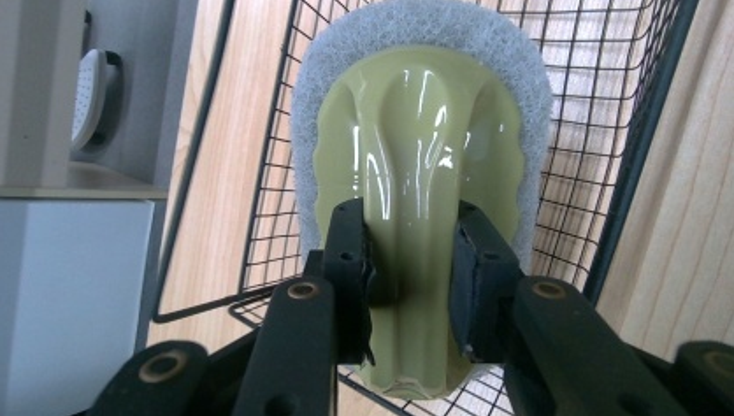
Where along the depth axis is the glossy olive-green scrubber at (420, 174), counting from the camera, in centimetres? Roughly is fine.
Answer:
It's 9 cm away.
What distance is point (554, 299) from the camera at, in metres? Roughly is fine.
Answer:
About 0.07 m.
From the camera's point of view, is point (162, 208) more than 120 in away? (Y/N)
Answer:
N
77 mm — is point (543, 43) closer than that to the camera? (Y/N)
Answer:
N
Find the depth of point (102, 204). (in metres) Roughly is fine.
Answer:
Looks like 1.13 m.
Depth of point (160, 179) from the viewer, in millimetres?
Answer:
Looks like 1368 mm.
